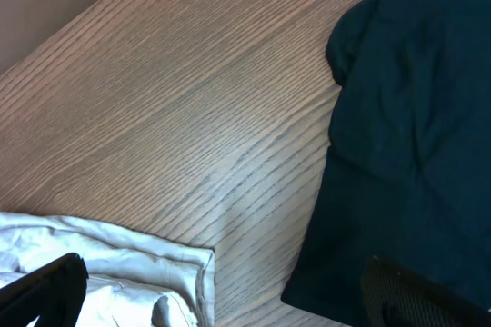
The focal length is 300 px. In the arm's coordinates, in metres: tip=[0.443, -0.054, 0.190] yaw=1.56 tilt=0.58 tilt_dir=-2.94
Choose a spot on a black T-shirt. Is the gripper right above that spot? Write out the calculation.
Black T-shirt: pixel (427, 136)
Where the gripper would land: (251, 225)
Error right in the image ≈ 0.159 m
Error up in the image ≈ 0.083 m
Image right, in the arm's axes = (cos(yaw), sin(yaw)) = (cos(1.56), sin(1.56)) = (0.011, 1.000)
Image up, in the arm's axes = (-sin(yaw), cos(yaw)) = (-1.000, 0.011)
Move = error right × image right + error up × image up = 0.159 × (0.011, 1.000) + 0.083 × (-1.000, 0.011) = (-0.081, 0.160) m
New position = tip + move = (0.443, -0.054) + (-0.081, 0.160) = (0.362, 0.106) m
Length of the move = √((-0.081)² + 0.160²) = 0.179 m
Lined up (within 0.02 m)? 0.179 ≥ 0.02, so no
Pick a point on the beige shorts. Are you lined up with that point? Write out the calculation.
Beige shorts: pixel (104, 259)
Where the gripper would land: (251, 225)
Error right in the image ≈ -0.154 m
Error up in the image ≈ -0.038 m
Image right, in the arm's axes = (cos(yaw), sin(yaw)) = (cos(1.56), sin(1.56)) = (0.011, 1.000)
Image up, in the arm's axes = (-sin(yaw), cos(yaw)) = (-1.000, 0.011)
Move = error right × image right + error up × image up = -0.154 × (0.011, 1.000) + (-0.038) × (-1.000, 0.011) = (0.036, -0.154) m
New position = tip + move = (0.443, -0.054) + (0.036, -0.154) = (0.479, -0.208) m
Length of the move = √(0.036² + (-0.154)²) = 0.158 m
Lined up (within 0.02 m)? 0.158 ≥ 0.02, so no
